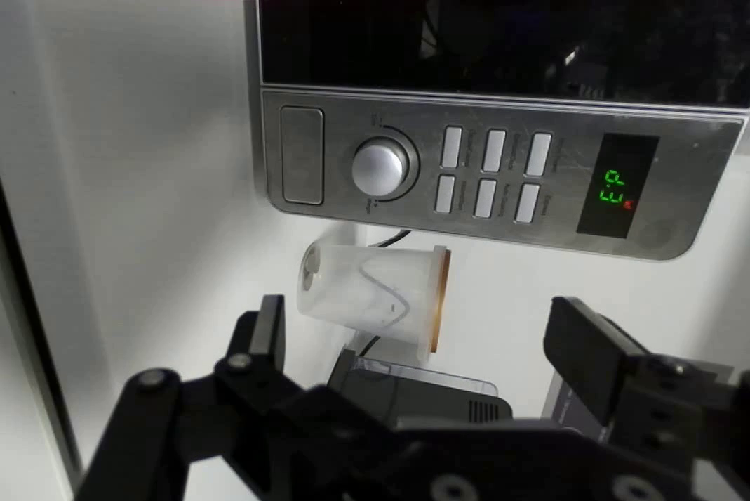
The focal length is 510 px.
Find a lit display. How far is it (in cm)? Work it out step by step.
Location: (617, 186)
Endpoints: (603, 235), (631, 135)
Size in pixels = √((631 - 603)² + (235 - 135)²) = 104 px
Real size ≈ 5.1 cm
Depth = focal length · real size / size in pixels = 510 · 5.1 / 104 = 25.0 cm
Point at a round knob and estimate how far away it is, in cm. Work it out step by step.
Location: (379, 167)
Endpoints: (373, 196), (388, 138)
Size in pixels = √((388 - 373)² + (196 - 138)²) = 60 px
Real size ≈ 3.2 cm
Depth = focal length · real size / size in pixels = 510 · 3.2 / 60 = 27.2 cm
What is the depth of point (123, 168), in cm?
21.2
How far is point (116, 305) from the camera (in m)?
0.221
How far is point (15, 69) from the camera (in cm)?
16.9
